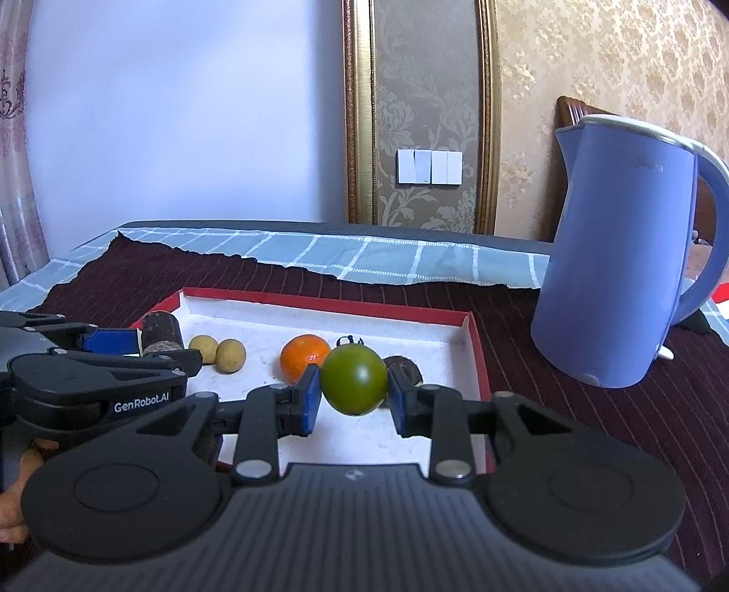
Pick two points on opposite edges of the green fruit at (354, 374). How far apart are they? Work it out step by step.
Actual size ≈ 3.0 cm
Endpoints: (354, 343), (354, 415)
Size in pixels = 415 - 343 = 72 px
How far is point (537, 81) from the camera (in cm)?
75.7
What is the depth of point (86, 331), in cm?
16.6
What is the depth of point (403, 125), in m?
0.787
